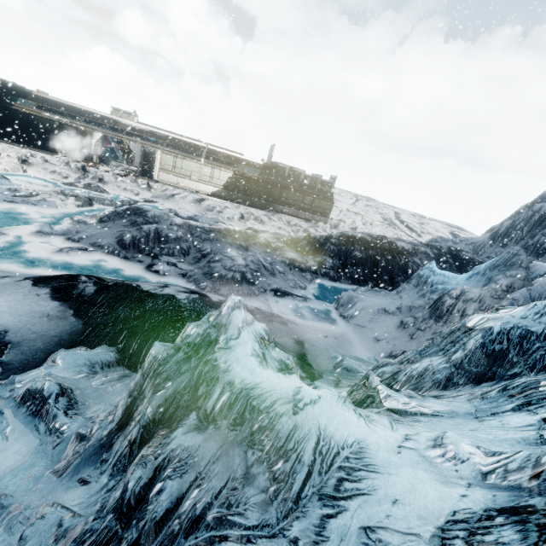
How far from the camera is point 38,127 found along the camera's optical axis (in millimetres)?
23594

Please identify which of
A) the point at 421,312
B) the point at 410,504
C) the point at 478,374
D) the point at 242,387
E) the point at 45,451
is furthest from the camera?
the point at 421,312

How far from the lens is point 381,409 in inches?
102

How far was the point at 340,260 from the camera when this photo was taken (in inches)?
688

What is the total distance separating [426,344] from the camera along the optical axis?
4.70 metres

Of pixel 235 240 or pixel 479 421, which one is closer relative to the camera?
pixel 479 421

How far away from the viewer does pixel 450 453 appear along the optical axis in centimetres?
152

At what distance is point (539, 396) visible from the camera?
1.96 m

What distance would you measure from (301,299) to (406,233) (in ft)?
117

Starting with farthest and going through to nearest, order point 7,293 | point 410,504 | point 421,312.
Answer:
1. point 421,312
2. point 7,293
3. point 410,504

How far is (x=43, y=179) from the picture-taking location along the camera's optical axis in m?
19.6

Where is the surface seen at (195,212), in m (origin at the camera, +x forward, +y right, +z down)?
(22.52, -6.37, -4.96)

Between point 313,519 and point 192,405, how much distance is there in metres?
1.15

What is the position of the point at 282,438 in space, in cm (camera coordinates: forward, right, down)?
(175, 6, 106)

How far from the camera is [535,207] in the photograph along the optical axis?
86.8 feet

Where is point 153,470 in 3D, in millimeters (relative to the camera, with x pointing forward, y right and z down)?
(1877, -818, 1358)

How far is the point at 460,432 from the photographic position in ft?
6.18

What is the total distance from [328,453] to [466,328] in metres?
2.66

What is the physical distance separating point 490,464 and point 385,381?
8.02ft

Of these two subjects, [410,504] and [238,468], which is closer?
[410,504]

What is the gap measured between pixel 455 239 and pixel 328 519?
37.6 meters

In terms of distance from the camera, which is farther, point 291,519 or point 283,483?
point 283,483

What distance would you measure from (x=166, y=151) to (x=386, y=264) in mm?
22181
